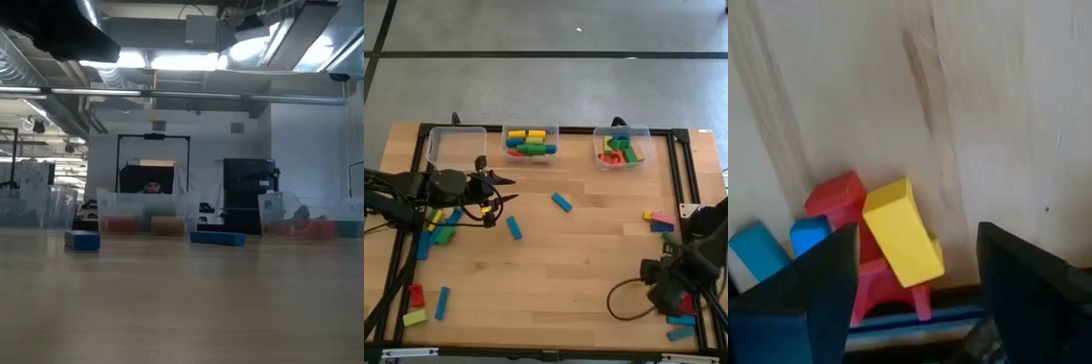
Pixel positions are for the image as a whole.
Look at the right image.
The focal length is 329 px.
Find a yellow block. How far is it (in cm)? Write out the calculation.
Location: (903, 233)
Edges: (881, 187), (925, 282)
Size in pixels = sqrt((925 - 881)^2 + (282 - 187)^2) = 105 px
Actual size: about 6.5 cm
Depth = focal length * actual size / size in pixels = 329 * 6.5 / 105 = 20.4 cm
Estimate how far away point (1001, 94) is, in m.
0.188
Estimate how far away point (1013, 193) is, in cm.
21.1
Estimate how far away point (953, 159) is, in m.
0.205
